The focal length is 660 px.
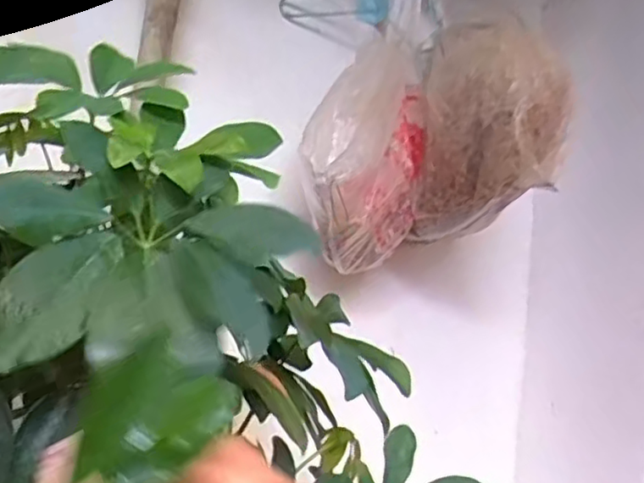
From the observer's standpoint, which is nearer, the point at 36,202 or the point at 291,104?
the point at 36,202

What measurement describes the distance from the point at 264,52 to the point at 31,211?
2.748ft

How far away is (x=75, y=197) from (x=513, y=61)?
0.71m

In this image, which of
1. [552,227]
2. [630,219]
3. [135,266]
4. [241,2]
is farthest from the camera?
[552,227]

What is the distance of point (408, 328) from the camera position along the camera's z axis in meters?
1.16

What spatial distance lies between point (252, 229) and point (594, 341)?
1.14 metres

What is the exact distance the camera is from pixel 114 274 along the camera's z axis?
0.999 feet

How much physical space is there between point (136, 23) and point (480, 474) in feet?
3.26

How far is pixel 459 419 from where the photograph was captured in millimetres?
1218

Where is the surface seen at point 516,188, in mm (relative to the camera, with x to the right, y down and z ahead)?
(268, -73, 909)

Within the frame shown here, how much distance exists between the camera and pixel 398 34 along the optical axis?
106.3 centimetres

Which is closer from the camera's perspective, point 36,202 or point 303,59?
point 36,202

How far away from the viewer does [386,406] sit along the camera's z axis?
121.0 centimetres

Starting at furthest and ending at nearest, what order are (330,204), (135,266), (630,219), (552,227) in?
(552,227)
(630,219)
(330,204)
(135,266)

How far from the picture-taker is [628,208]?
3.954ft

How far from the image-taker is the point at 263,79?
1101mm

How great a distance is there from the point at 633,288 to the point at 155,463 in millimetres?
1114

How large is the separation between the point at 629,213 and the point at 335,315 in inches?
33.51

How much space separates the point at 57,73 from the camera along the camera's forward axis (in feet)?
1.81

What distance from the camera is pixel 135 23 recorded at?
2.817 ft

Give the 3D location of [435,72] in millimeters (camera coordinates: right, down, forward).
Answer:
(172, -255, 999)

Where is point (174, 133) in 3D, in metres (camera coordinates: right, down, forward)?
(-0.110, -0.080, 0.492)

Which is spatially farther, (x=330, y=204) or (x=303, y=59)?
(x=303, y=59)
